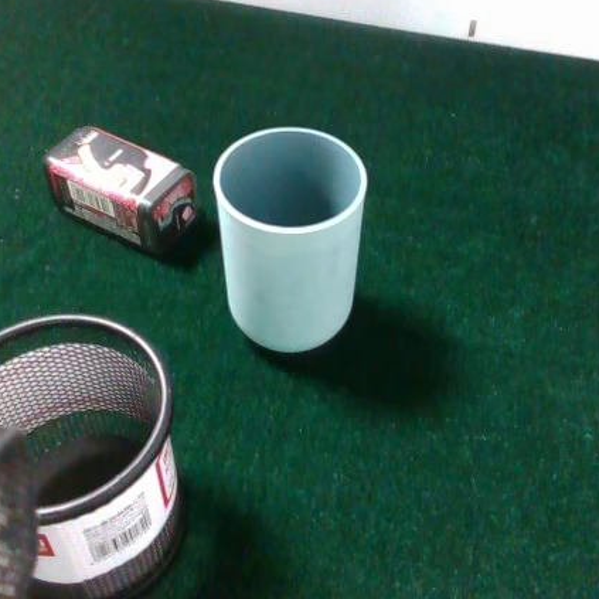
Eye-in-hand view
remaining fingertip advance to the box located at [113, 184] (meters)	0.364
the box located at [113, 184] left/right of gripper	left
